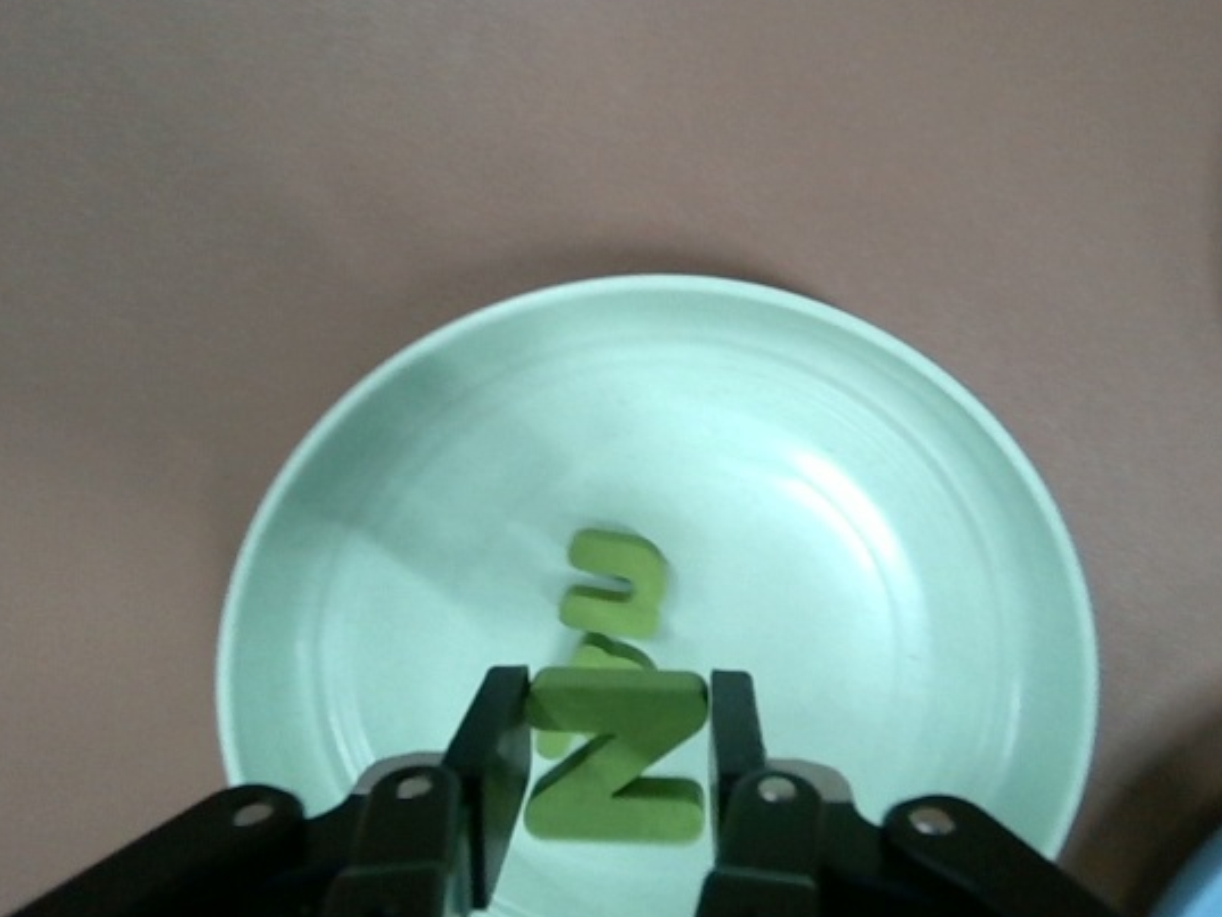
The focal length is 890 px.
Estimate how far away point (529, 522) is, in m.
0.21
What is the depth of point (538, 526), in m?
0.21
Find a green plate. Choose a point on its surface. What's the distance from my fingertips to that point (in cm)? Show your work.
Where the fingertips would meet: pixel (618, 745), depth ≈ 16.4 cm
Green plate: pixel (861, 538), depth ≈ 21.1 cm
Ahead = object depth − fingertip depth = 21.1 − 16.4 = 4.7 cm
Right of the fingertips ≈ 5.5 cm
Down from the fingertips ≈ -3.2 cm
Straight-line distance = √(ahead² + right² + down²) = √(4.7² + 5.5² + (-3.2)²) = 7.9 cm
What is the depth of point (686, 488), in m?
0.21
